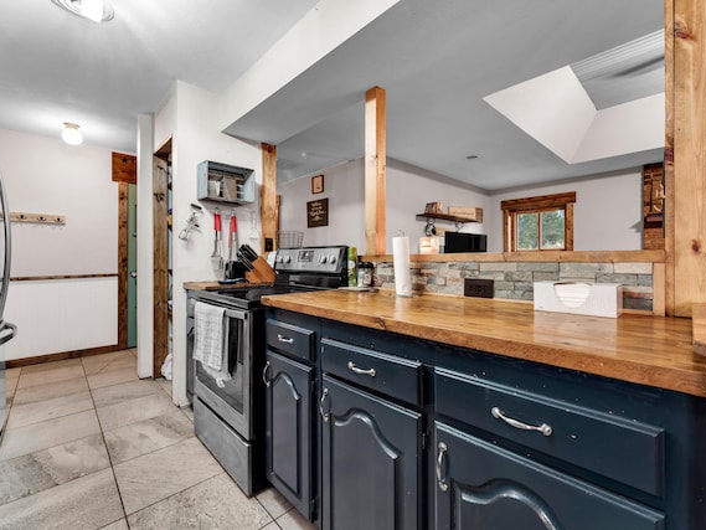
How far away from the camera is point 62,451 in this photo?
6.24ft

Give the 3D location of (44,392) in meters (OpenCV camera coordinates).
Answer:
(-2.43, 1.00, 2.70)

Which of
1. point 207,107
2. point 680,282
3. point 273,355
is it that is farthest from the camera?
point 207,107

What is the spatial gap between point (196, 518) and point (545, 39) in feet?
8.78

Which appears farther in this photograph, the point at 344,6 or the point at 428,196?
the point at 428,196

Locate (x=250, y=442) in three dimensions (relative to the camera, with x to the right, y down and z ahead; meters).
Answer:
(-0.46, 0.79, 1.52)

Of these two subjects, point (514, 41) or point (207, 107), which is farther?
point (207, 107)

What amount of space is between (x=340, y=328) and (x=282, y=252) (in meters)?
1.48

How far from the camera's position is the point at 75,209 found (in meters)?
3.59

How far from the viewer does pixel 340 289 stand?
1.86 m

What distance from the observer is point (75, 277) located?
358cm

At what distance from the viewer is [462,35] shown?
1463mm

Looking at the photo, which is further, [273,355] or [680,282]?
[273,355]

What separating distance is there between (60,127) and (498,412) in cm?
425

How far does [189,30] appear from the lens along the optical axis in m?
1.89

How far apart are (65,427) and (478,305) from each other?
8.53ft

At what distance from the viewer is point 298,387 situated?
1299mm

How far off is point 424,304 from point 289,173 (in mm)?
3759

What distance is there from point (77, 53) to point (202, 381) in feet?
6.96

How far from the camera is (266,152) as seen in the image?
282 cm

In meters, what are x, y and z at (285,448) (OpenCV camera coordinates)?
(-0.27, 0.74, 1.37)

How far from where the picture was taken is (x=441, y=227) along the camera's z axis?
4.48 metres

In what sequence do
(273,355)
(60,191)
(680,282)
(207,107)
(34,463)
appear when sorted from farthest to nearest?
(60,191), (207,107), (34,463), (273,355), (680,282)
